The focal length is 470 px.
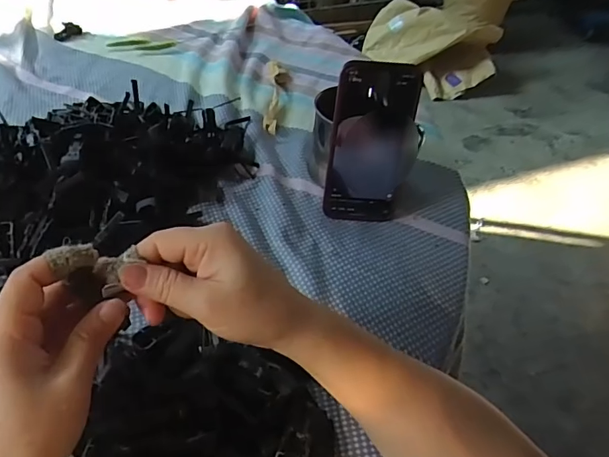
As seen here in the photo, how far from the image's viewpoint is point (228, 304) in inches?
9.93

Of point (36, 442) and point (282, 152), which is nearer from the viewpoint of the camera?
point (36, 442)

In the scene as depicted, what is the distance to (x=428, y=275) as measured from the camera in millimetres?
467

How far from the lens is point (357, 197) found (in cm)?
50.2

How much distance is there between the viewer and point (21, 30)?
78.4 centimetres

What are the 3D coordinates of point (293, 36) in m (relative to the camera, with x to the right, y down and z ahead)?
(-0.021, -0.356, 0.869)

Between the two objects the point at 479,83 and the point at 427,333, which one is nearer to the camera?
the point at 427,333

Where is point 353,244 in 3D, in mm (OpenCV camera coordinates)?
(50, 16, 486)

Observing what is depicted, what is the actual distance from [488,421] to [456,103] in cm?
254.6

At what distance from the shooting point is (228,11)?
943 mm

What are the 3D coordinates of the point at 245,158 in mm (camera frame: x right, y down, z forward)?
(-72, -86, 570)

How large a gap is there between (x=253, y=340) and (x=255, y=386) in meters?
0.080

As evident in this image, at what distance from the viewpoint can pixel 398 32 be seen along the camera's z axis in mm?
2714

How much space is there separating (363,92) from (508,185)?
194.9 centimetres

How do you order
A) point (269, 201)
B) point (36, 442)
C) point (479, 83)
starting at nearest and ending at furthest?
point (36, 442)
point (269, 201)
point (479, 83)

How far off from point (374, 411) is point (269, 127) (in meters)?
0.403

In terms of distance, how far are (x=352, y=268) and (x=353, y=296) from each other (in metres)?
0.034

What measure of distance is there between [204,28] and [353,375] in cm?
75.5

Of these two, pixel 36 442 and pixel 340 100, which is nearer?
pixel 36 442

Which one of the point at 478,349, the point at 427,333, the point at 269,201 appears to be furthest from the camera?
the point at 478,349

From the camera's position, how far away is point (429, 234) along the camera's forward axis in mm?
511

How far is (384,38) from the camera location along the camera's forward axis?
9.032ft

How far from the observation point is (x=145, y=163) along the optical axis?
0.452 metres
